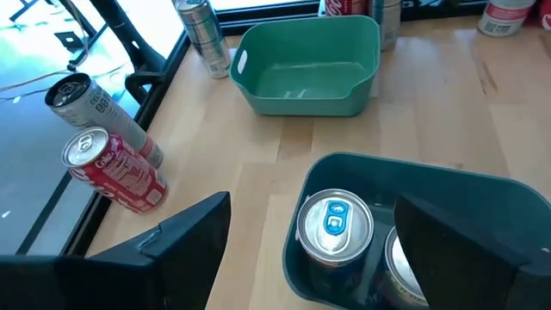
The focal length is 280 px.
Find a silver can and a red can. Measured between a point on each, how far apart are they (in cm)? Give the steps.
Silver can: pixel (408, 293), depth ≈ 19.6 cm
Red can: pixel (104, 163), depth ≈ 30.2 cm
Offset across the image ≈ 29.6 cm
Depth offset = 30.2 - 19.6 = 10.6 cm
Straight-line distance = √(offset across the image² + depth offset²) = √(29.6² + 10.6²) = 31.4 cm
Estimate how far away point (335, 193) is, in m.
0.205
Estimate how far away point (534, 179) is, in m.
0.311
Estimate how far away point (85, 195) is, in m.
1.563
